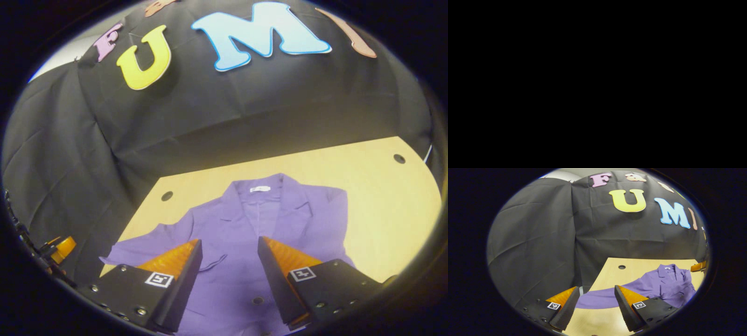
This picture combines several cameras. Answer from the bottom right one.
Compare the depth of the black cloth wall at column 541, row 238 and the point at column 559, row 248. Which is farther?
the point at column 559, row 248
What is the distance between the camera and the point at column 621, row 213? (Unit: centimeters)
55.6 cm
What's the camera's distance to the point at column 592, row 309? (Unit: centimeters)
25.4 cm
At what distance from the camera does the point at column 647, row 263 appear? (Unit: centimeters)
52.9 cm
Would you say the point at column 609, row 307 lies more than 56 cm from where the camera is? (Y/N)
N
